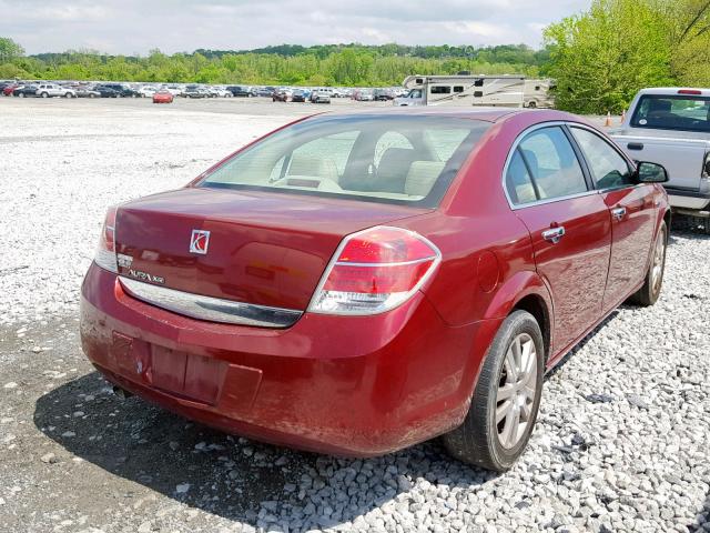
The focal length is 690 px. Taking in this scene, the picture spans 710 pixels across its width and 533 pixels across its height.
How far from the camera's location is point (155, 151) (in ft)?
67.0

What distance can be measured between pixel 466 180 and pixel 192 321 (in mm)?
1335

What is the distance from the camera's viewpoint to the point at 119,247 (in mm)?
3084

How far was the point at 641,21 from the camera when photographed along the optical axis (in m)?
43.5

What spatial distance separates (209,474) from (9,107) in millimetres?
55962

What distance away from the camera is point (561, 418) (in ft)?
12.4

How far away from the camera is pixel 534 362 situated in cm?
338

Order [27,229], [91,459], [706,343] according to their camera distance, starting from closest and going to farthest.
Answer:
[91,459] < [706,343] < [27,229]

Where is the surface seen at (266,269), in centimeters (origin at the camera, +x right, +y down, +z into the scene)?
(-34, 1, 263)

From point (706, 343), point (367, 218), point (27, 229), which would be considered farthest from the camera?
point (27, 229)

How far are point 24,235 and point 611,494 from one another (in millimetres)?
7570

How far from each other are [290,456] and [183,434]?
598 millimetres

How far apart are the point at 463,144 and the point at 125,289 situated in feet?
5.57

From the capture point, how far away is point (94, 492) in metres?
3.02

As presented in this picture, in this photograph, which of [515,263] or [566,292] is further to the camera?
[566,292]

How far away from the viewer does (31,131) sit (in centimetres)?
2744

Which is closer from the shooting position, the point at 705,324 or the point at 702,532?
the point at 702,532

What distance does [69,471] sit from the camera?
3.19m

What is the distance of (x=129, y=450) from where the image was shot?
338cm

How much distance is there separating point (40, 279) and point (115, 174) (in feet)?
29.0

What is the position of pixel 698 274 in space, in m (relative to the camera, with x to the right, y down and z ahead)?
(3.46, 0.08, 6.95)

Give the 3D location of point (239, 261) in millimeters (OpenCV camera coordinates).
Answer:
(-450, -19, 2674)

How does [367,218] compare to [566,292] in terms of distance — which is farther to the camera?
[566,292]
